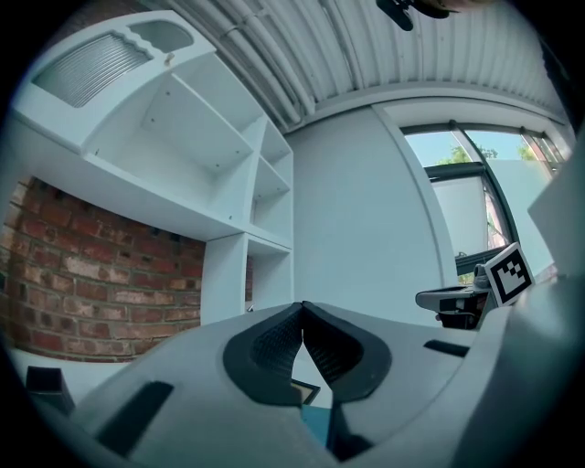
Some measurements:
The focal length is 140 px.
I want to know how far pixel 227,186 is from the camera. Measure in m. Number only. 0.481
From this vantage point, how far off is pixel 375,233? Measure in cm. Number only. 76.0
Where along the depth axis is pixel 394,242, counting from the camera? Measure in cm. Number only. 69.6
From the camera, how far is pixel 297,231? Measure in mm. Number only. 1011
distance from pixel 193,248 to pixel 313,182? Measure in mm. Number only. 935
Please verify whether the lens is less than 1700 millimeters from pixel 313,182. Yes.
